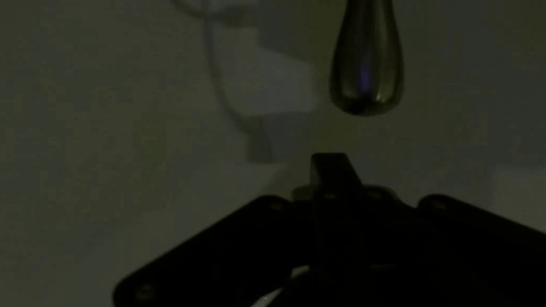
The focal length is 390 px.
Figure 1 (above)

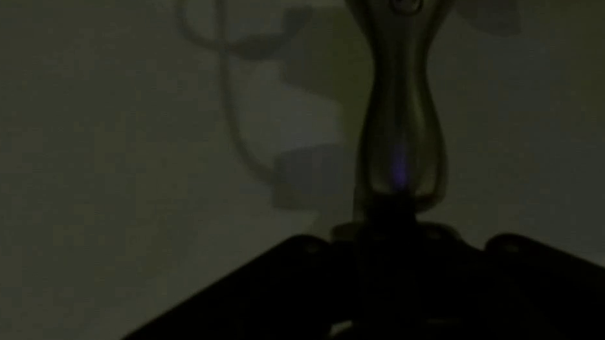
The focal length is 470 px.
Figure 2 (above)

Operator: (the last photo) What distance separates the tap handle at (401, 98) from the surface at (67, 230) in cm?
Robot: 21.4
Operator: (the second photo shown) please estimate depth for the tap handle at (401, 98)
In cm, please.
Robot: 14.8
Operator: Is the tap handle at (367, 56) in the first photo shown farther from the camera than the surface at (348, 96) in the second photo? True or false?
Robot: false
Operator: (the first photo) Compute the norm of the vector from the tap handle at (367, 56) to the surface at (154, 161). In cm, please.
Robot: 17.4
